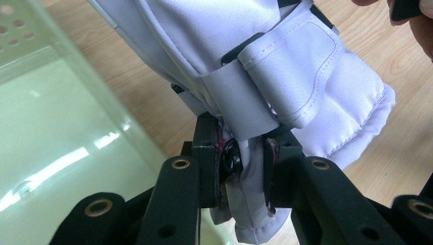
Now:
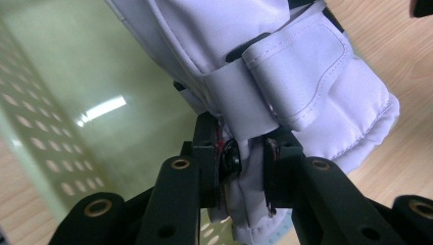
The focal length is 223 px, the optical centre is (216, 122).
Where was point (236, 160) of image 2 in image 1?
moved
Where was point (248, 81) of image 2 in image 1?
moved
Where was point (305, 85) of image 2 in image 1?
moved
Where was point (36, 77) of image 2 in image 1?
out of view
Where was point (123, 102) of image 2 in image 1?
out of view
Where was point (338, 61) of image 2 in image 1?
moved
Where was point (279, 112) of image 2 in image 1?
moved
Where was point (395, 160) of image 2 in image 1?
out of view
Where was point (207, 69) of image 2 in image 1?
moved
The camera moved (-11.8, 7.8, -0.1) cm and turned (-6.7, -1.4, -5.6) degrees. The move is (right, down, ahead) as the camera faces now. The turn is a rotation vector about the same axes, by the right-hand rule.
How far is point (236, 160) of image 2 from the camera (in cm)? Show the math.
Match in image 1: it moved, so can't triangulate
Estimated depth ≈ 8.9 cm
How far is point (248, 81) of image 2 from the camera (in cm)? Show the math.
Match in image 1: it moved, so can't triangulate
Estimated depth ≈ 7.7 cm
